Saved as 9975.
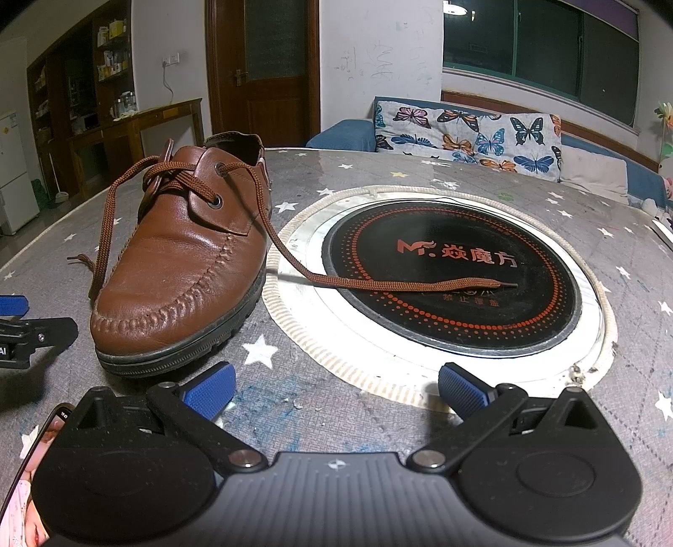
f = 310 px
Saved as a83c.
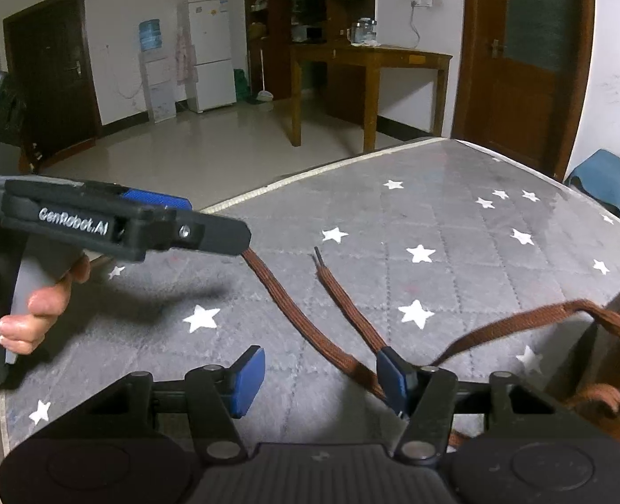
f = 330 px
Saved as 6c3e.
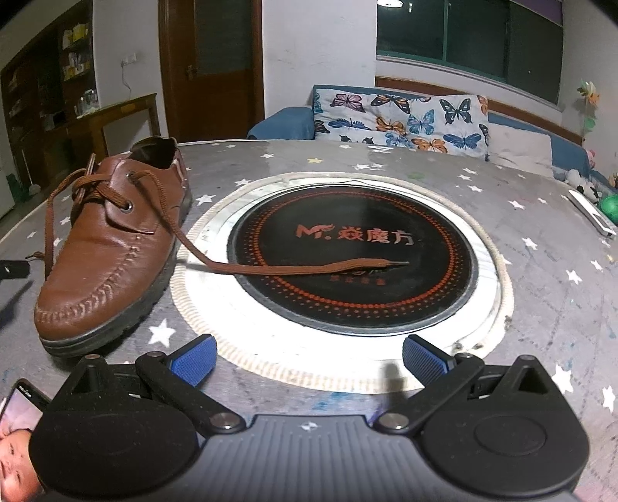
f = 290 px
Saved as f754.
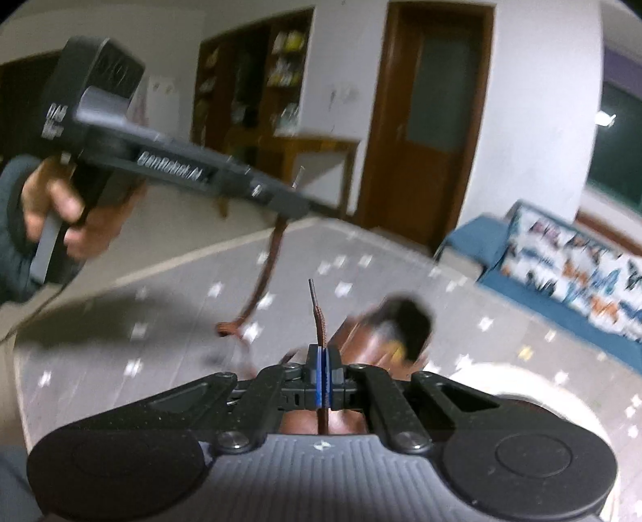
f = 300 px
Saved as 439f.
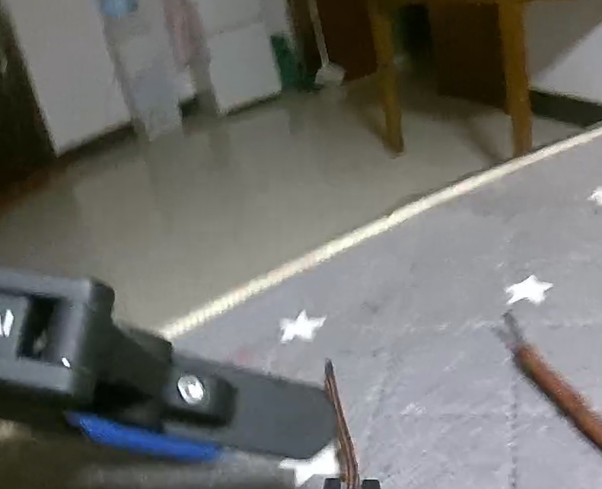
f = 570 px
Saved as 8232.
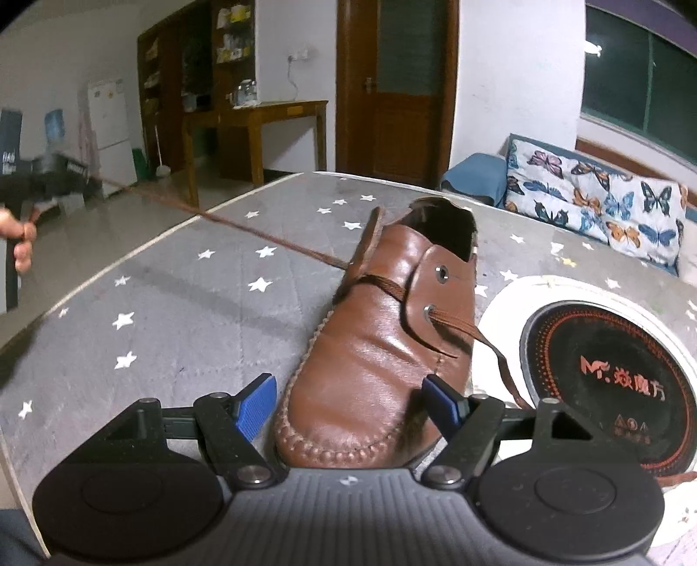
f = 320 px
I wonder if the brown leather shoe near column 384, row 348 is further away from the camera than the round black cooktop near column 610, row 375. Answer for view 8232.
no

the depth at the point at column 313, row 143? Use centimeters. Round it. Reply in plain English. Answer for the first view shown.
Looks like 123 cm.

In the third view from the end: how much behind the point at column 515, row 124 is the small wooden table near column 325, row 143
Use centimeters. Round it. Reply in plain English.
Roughly 56 cm.

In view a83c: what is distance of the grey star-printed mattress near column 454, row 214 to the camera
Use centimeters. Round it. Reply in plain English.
Estimated at 32 cm.

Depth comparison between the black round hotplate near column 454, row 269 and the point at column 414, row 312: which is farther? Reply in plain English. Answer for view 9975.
The black round hotplate near column 454, row 269 is deeper.

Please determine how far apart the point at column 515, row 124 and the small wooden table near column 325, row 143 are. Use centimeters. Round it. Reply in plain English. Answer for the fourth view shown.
Roughly 133 cm in a straight line.

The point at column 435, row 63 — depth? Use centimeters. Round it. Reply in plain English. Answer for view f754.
Looks like 192 cm.

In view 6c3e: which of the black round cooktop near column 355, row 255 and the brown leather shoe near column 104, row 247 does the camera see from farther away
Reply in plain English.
I'd go with the black round cooktop.

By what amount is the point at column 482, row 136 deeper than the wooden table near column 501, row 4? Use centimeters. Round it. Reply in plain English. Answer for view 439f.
Close to 86 cm.

